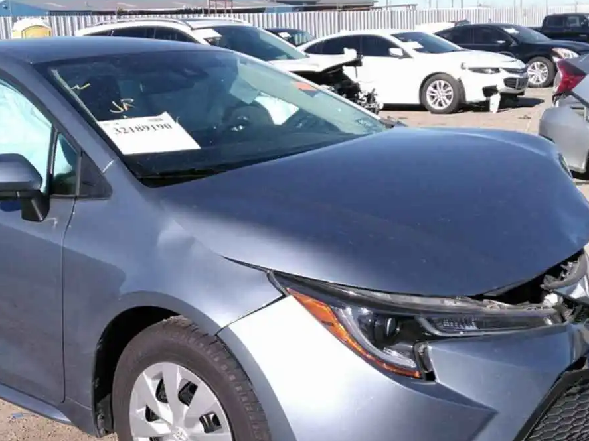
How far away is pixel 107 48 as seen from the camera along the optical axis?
400 centimetres

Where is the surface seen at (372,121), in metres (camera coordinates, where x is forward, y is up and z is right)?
(4.36, 0.47, 0.36)

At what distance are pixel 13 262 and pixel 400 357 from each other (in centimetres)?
154

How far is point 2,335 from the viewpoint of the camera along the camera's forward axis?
11.3 feet

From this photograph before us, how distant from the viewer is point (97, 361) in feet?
10.3

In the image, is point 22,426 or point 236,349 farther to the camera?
point 22,426

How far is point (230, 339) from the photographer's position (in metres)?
2.72

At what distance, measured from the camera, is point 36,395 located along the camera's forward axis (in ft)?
11.2

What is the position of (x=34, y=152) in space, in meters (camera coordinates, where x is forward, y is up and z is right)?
(3.43, 0.26, -0.99)

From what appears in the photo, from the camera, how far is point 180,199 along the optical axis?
3014mm

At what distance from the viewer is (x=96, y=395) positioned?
3187mm

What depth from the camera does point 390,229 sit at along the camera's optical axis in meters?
2.87

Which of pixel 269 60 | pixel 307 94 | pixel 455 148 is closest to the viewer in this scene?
pixel 455 148

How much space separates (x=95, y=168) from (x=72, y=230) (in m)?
0.23

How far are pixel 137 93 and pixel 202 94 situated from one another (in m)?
0.32

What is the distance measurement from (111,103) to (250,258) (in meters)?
1.10

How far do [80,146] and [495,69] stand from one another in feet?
45.4

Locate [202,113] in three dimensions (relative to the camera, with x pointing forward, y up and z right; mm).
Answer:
(3732, 439, -376)

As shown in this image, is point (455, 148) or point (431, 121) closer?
point (455, 148)

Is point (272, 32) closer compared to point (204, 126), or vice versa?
point (204, 126)

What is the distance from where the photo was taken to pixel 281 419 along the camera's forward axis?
267cm

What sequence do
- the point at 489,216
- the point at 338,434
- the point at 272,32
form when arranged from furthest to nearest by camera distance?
1. the point at 272,32
2. the point at 489,216
3. the point at 338,434

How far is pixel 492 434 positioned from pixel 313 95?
2.28 m
